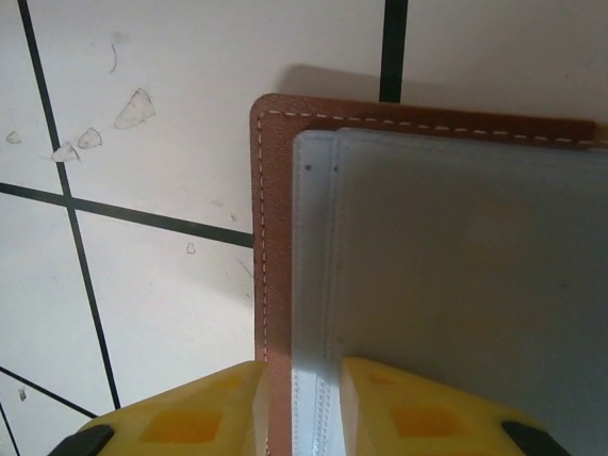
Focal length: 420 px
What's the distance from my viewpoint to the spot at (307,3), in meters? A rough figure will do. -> 0.08
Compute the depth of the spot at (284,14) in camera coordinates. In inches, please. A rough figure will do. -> 3
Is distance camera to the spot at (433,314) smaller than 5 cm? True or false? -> False.
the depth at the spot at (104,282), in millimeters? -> 138
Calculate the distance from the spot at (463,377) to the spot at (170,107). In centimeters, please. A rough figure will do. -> 9
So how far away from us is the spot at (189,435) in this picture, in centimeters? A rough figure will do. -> 7
